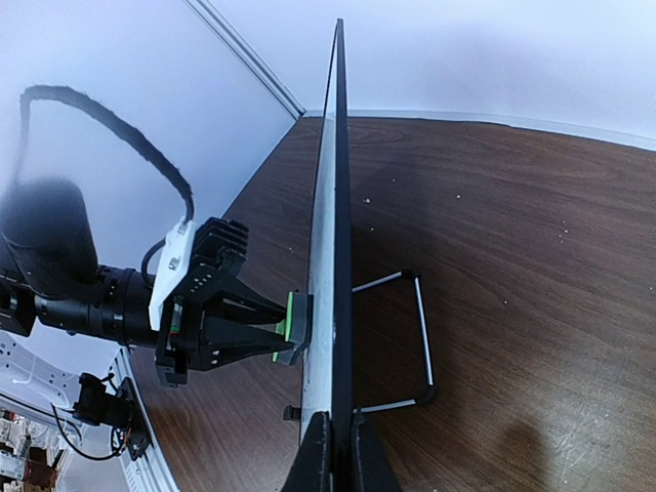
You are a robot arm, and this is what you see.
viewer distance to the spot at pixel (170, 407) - 20.1 in
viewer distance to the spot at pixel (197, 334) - 8.6 in
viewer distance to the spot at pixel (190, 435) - 17.8 in
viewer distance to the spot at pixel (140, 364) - 25.0 in
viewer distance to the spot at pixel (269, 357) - 17.8 in
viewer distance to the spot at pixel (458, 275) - 14.3 in
